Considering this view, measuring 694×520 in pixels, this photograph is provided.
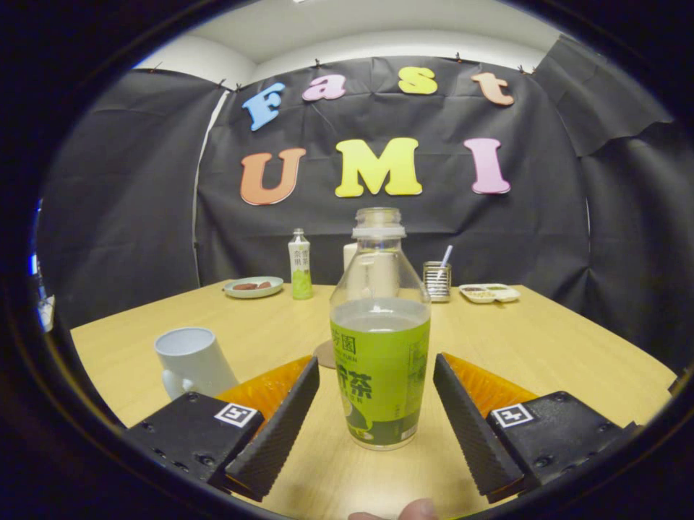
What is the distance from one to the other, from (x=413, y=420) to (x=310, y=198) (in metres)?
0.90

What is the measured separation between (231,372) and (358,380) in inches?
6.65

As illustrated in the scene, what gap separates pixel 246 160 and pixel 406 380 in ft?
3.86

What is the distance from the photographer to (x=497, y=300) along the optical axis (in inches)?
18.48

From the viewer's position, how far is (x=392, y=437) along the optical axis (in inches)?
4.41

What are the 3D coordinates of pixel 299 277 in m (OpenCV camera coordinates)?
(-0.132, 0.055, 0.634)

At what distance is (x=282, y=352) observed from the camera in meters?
0.33

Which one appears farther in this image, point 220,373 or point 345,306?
point 220,373

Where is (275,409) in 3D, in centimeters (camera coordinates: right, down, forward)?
(-3.6, 7.7, 8.1)

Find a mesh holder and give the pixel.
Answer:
[437, 280]

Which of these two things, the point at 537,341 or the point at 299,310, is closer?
the point at 537,341

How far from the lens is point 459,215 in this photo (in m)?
0.76

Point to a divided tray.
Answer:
(489, 292)

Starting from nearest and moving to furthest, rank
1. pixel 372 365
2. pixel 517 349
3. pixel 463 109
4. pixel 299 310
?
pixel 372 365 → pixel 517 349 → pixel 299 310 → pixel 463 109

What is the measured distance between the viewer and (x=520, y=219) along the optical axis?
2.219 feet

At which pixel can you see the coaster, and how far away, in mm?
(326,354), 324 mm

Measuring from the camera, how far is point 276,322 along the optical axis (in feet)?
1.52

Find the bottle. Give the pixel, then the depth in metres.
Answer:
(379, 339), 0.110 metres

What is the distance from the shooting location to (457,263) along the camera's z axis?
769mm

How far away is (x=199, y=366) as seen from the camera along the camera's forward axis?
15.8 centimetres

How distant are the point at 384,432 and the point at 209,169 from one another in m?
1.35

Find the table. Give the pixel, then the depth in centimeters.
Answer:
[533, 347], 24.8 centimeters

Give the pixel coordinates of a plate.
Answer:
(253,288)
